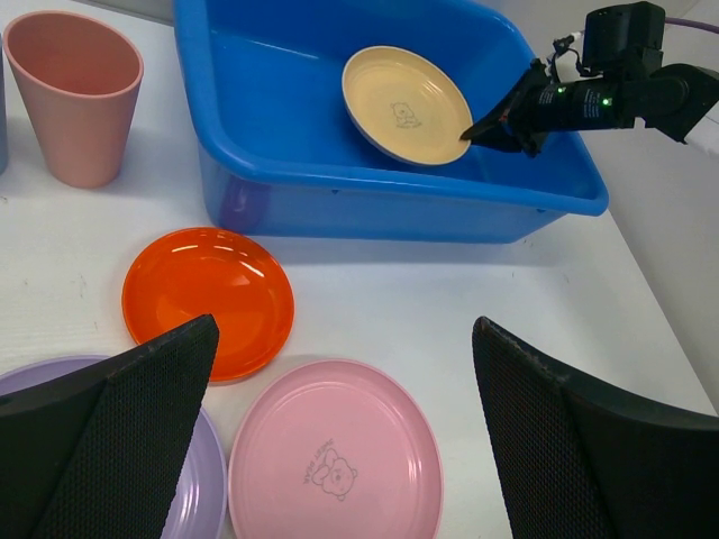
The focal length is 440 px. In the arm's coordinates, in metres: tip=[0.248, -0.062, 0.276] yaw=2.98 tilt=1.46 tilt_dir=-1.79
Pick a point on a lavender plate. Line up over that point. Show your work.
Lavender plate: pixel (196, 515)
Going straight down, the gripper lands at: (205, 452)
Offset right in the picture ≈ 0.003 m
Offset up in the picture ≈ -0.044 m
Picture right, in the arm's axes = (cos(yaw), sin(yaw)) = (cos(2.98), sin(2.98)) = (-0.987, 0.161)
Picture up, in the arm's axes = (-sin(yaw), cos(yaw)) = (-0.161, -0.987)
Move = offset right × picture right + offset up × picture up = 0.003 × (-0.987, 0.161) + (-0.044) × (-0.161, -0.987) = (0.004, 0.044) m
Target = tip + move = (0.248, -0.062) + (0.004, 0.044) = (0.252, -0.018) m
Distance to move = √(0.004² + 0.044²) = 0.044 m
Lined up before the move (within 0.02 m)? 0.044 ≥ 0.02, so no
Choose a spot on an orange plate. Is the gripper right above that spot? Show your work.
Orange plate: pixel (196, 272)
Going straight down, the gripper lands at: (205, 452)
Offset right in the picture ≈ -0.038 m
Offset up in the picture ≈ 0.155 m
Picture right, in the arm's axes = (cos(yaw), sin(yaw)) = (cos(2.98), sin(2.98)) = (-0.987, 0.161)
Picture up, in the arm's axes = (-sin(yaw), cos(yaw)) = (-0.161, -0.987)
Move = offset right × picture right + offset up × picture up = -0.038 × (-0.987, 0.161) + 0.155 × (-0.161, -0.987) = (0.013, -0.159) m
Target = tip + move = (0.248, -0.062) + (0.013, -0.159) = (0.261, -0.221) m
Distance to move = √(0.013² + (-0.159)²) = 0.160 m
Lined up (within 0.02 m)? 0.160 ≥ 0.02, so no
